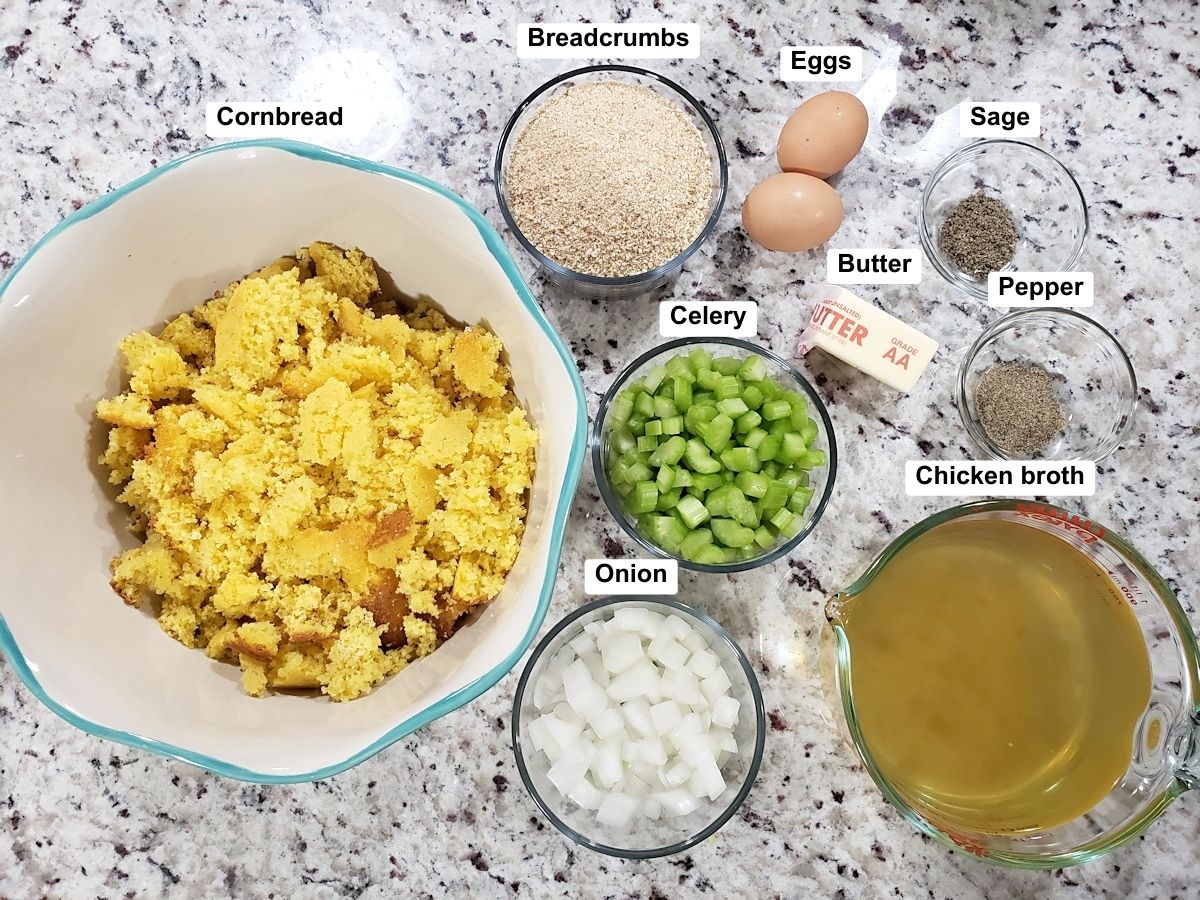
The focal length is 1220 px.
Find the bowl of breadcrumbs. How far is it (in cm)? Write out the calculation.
Location: (610, 179)
Edge pixels: (562, 76), (660, 284)
Size in pixels = √((660 - 562)² + (284 - 76)²) = 230 px
Physical size ≈ 12.0 cm
Distance from the camera = focal length × physical size / size in pixels = 1220 × 12.0 / 230 = 63.7 cm
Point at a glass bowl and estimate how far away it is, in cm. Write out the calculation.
Location: (642, 827)
Edge pixels: (594, 848), (702, 613)
Size in pixels = √((702 - 594)² + (848 - 613)²) = 259 px
Physical size ≈ 13.2 cm
Distance from the camera = focal length × physical size / size in pixels = 1220 × 13.2 / 259 = 62.2 cm
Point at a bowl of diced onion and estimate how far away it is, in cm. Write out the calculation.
Location: (637, 726)
Edge pixels: (630, 596), (647, 858)
Size in pixels = √((647 - 630)² + (858 - 596)²) = 263 px
Physical size ≈ 13.3 cm
Distance from the camera = focal length × physical size / size in pixels = 1220 × 13.3 / 263 = 61.7 cm
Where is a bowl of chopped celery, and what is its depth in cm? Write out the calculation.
Location: (714, 452)
Edge pixels: (601, 402), (824, 505)
Size in pixels = √((824 - 601)² + (505 - 402)²) = 246 px
Physical size ≈ 12.5 cm
Distance from the camera = focal length × physical size / size in pixels = 1220 × 12.5 / 246 = 62.0 cm
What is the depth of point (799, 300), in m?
0.67
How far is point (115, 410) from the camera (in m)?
0.56
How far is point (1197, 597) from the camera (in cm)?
67.2
